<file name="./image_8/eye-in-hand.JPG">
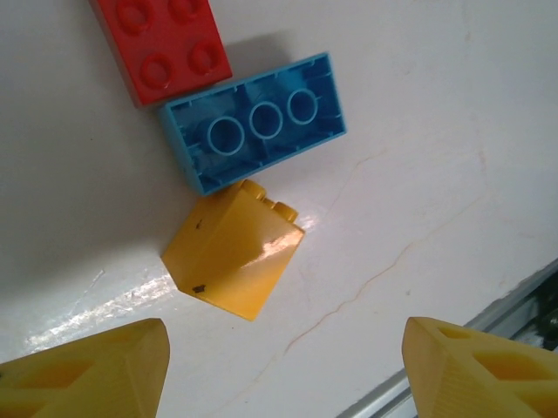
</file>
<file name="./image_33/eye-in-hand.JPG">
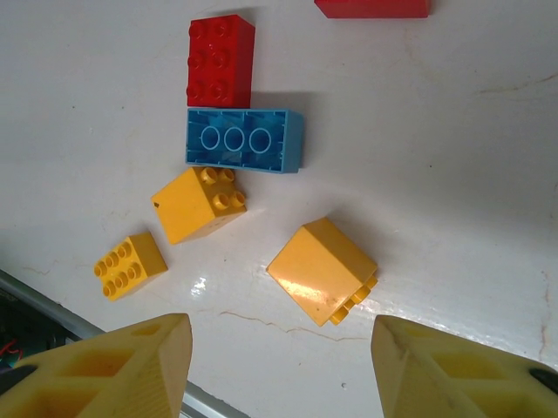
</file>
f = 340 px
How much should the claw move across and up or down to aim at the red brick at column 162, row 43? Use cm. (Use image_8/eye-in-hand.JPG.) Left 3.7 cm, up 7.2 cm
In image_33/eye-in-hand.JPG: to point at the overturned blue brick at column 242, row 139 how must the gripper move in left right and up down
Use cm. Left 2.1 cm, up 2.3 cm
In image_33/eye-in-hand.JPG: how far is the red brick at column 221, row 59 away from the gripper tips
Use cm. 14.8 cm
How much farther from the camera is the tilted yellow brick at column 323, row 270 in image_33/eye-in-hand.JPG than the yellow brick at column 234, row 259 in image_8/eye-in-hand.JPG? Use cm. 4.1 cm
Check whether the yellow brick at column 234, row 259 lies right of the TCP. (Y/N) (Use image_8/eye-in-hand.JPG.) N
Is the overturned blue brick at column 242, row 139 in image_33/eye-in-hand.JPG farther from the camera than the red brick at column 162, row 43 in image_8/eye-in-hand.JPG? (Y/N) Y
